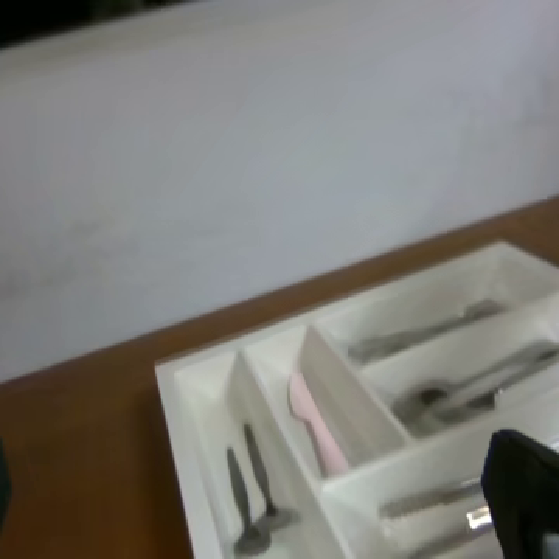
Reaching the utensil at [277, 517] means the fingers travel 21 mm right, 264 mm down and 197 mm forward.
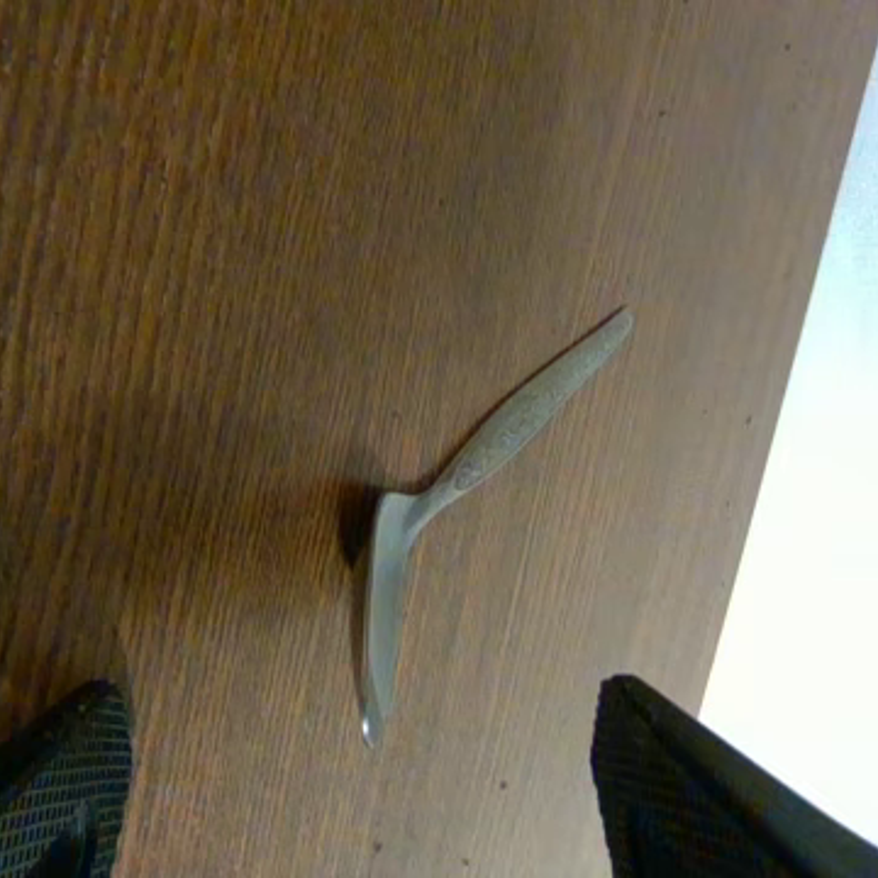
Reaching the metal utensil at [403, 513] means the fingers travel 7 mm right, 1 mm up and 46 mm forward.
